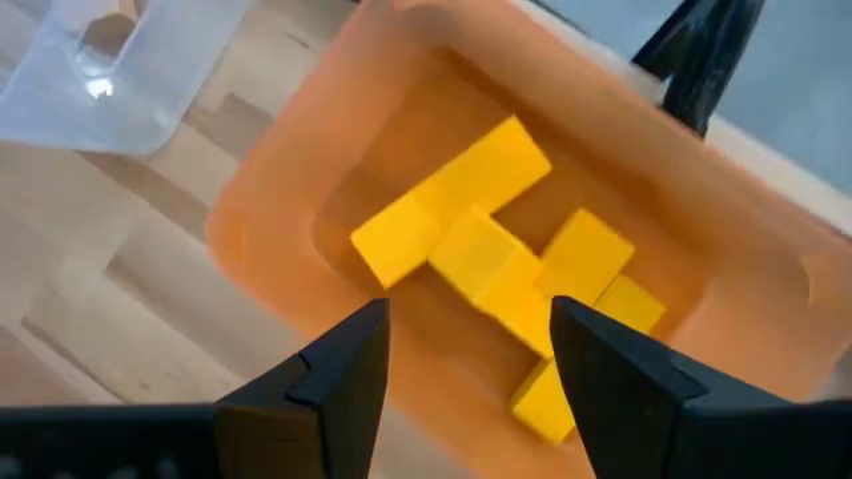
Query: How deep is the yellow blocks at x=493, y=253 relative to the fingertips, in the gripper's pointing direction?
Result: 72 mm
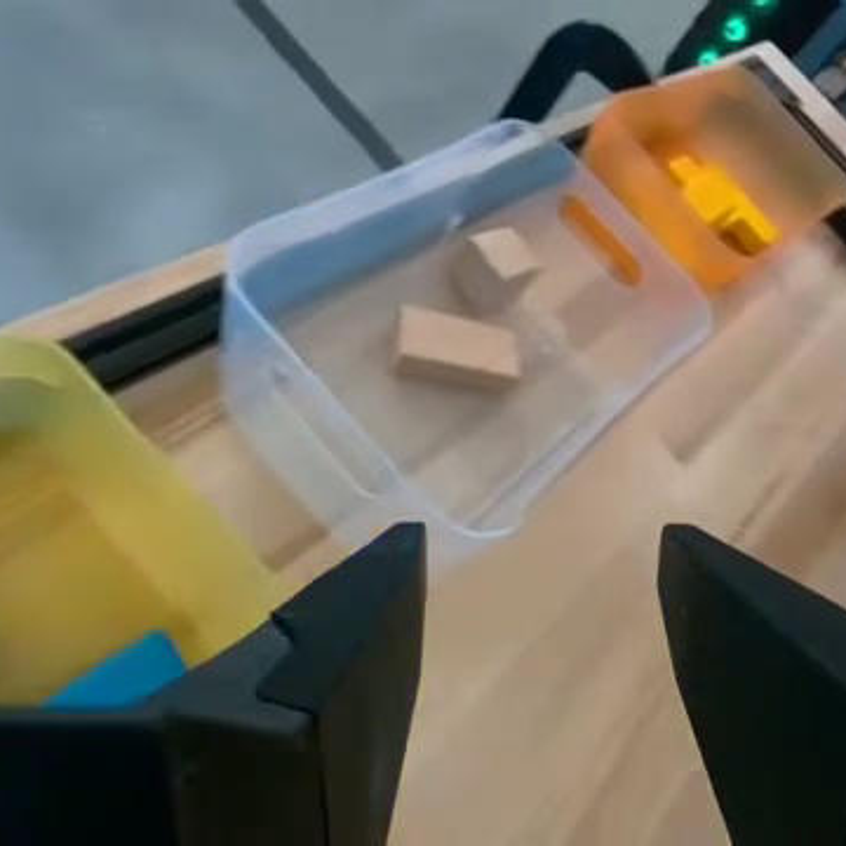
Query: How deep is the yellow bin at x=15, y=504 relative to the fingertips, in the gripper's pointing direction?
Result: 139 mm
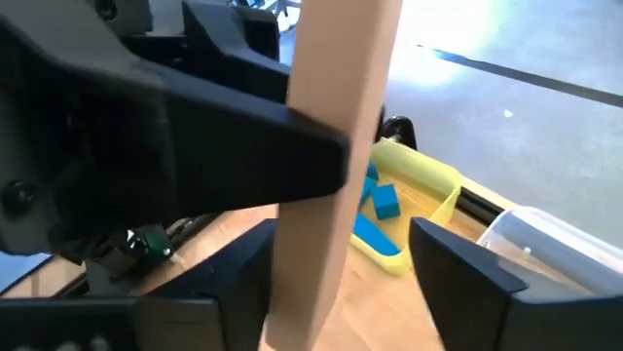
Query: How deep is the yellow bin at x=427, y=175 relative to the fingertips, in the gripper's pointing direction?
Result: 260 mm
